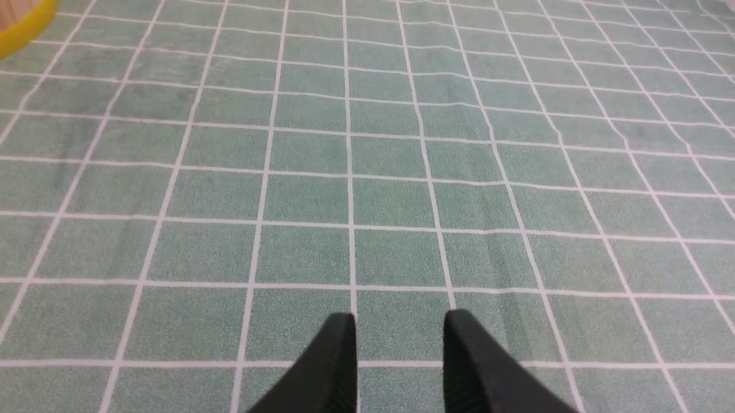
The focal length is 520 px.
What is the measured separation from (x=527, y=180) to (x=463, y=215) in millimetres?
58

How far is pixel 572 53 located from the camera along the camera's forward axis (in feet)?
1.50

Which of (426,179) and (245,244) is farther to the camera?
(426,179)

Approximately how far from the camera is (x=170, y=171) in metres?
0.30

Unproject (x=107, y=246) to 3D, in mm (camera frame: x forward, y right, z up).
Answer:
(255, -132, -15)

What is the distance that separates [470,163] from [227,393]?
0.20 meters

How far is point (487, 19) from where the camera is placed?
0.48 metres

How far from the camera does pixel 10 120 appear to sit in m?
0.31

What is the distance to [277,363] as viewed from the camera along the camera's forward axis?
0.737 ft

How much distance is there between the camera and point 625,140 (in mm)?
375

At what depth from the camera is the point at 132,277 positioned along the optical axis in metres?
0.24

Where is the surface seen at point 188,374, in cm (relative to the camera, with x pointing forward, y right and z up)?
(21.6, -7.9, -6.6)

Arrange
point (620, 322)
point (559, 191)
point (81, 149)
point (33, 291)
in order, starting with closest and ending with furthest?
1. point (33, 291)
2. point (620, 322)
3. point (81, 149)
4. point (559, 191)

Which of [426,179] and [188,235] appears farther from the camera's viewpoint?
[426,179]

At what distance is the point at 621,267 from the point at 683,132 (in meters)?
0.17

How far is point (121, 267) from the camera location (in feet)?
0.81

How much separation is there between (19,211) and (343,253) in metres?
0.16

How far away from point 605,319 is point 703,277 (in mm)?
75

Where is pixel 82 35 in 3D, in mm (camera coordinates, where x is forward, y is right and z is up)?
(378, -214, 131)

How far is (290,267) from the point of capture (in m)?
0.26

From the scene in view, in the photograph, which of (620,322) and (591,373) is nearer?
(591,373)

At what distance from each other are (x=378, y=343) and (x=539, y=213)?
0.443ft

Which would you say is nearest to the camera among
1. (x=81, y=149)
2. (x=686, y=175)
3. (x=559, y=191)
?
(x=81, y=149)
